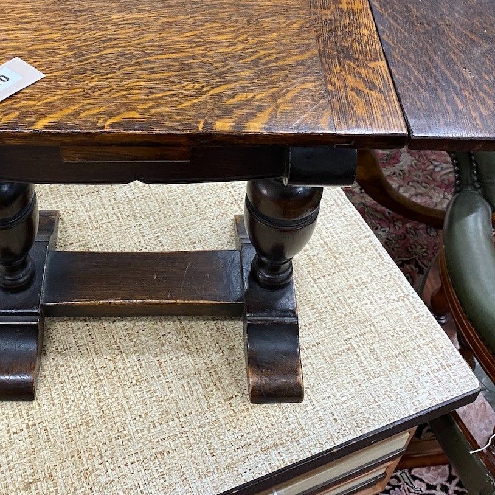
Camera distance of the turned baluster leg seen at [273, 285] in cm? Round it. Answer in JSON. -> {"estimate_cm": 104}
